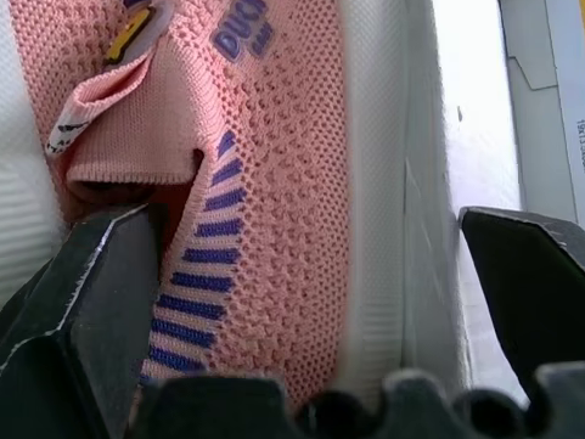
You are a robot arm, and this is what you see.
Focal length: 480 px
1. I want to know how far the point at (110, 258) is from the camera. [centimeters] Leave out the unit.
7.0
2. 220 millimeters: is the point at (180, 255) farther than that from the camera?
no
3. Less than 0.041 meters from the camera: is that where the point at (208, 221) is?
no
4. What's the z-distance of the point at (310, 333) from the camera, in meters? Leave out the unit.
0.091
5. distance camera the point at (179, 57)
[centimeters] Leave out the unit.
9.7
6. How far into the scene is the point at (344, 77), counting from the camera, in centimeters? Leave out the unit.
10.1
